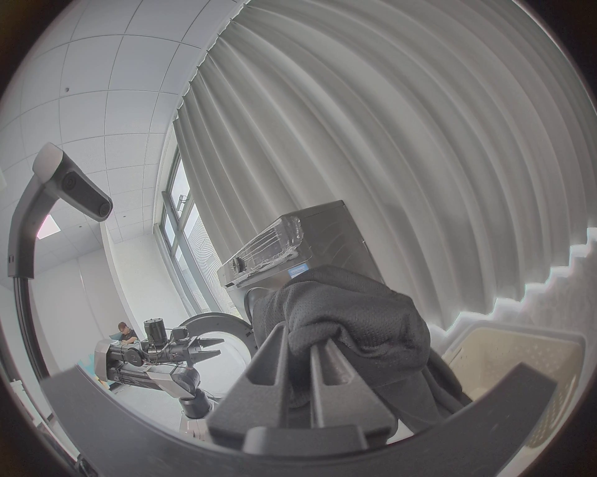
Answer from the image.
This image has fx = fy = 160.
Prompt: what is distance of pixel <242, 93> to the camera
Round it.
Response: Around 0.83 m

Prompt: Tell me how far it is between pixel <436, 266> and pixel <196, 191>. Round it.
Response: Around 1.85 m

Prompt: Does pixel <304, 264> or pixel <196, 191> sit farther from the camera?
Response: Pixel <196, 191>

